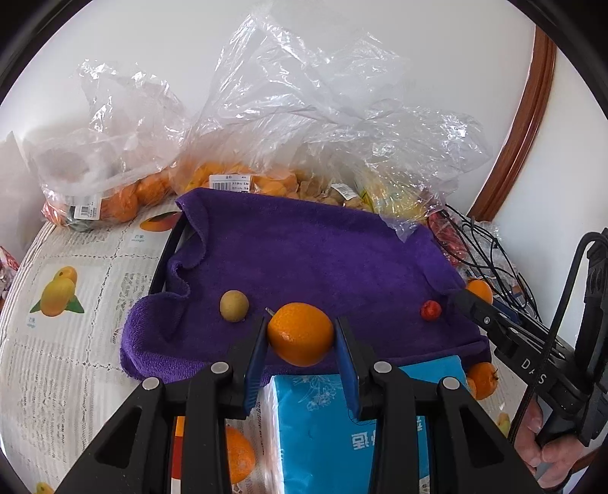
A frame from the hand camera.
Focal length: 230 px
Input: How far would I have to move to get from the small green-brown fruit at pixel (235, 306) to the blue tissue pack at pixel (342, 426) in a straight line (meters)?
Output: 0.118m.
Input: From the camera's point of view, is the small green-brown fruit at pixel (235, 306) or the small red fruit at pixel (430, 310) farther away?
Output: The small red fruit.
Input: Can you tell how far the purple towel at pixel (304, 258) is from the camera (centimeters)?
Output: 26.0cm.
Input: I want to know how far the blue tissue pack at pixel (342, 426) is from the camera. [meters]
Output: 0.099m.
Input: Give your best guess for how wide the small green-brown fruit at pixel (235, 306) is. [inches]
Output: 1.0in.
